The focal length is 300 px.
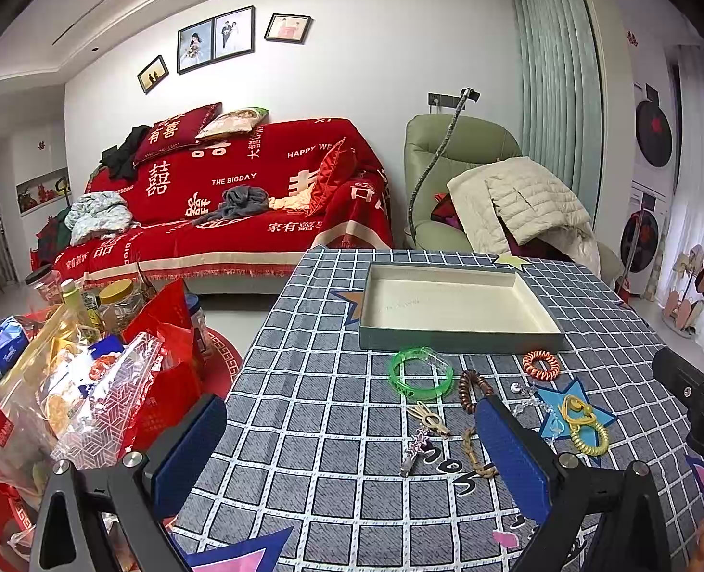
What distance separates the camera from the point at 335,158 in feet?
4.078

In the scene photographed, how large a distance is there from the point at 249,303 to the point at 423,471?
145.0cm

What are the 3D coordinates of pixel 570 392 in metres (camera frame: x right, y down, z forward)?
(0.274, 0.126, 0.278)

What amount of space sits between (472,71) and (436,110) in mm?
445

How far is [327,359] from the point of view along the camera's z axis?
1.180 ft

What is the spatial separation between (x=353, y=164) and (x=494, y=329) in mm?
1197

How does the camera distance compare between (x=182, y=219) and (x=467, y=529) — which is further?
(x=182, y=219)

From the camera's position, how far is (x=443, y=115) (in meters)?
1.385

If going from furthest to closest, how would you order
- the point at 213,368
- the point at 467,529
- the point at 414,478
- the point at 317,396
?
1. the point at 213,368
2. the point at 317,396
3. the point at 414,478
4. the point at 467,529

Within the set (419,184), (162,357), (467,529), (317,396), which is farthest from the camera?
(419,184)

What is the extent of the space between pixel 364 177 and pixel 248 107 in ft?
3.608

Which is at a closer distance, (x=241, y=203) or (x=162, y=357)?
(x=162, y=357)

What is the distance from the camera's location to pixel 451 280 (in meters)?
0.538

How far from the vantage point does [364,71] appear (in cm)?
163.2

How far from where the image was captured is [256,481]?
0.683 ft

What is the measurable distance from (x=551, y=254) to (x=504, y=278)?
1.753 ft

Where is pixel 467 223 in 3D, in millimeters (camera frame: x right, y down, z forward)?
(394, -218, 951)

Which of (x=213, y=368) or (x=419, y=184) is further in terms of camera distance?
(x=419, y=184)

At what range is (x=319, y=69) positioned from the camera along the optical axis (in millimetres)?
1634

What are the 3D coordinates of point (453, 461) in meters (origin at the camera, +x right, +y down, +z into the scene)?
(0.094, 0.158, 0.224)

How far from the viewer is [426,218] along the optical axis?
49.84 inches

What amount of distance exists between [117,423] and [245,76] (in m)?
2.260

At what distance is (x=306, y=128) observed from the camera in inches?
64.47
